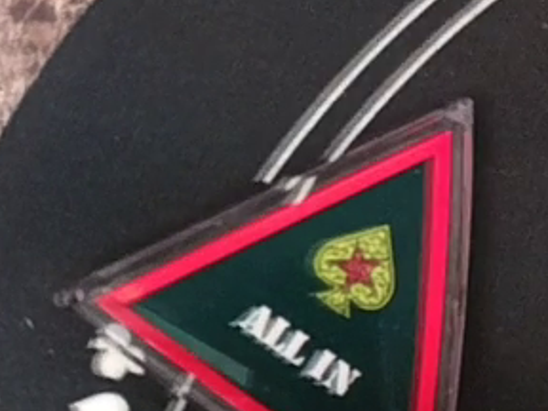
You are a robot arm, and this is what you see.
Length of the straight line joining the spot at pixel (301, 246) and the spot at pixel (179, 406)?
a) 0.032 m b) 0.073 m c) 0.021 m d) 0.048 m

a

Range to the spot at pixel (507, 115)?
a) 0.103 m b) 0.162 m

a

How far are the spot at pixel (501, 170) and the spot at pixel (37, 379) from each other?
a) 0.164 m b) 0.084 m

b

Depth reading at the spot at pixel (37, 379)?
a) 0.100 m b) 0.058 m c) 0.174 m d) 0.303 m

a

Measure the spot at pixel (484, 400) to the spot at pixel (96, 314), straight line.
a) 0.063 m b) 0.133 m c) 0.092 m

a

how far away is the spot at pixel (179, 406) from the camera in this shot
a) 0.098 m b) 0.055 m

a

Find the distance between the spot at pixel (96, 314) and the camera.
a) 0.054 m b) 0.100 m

b

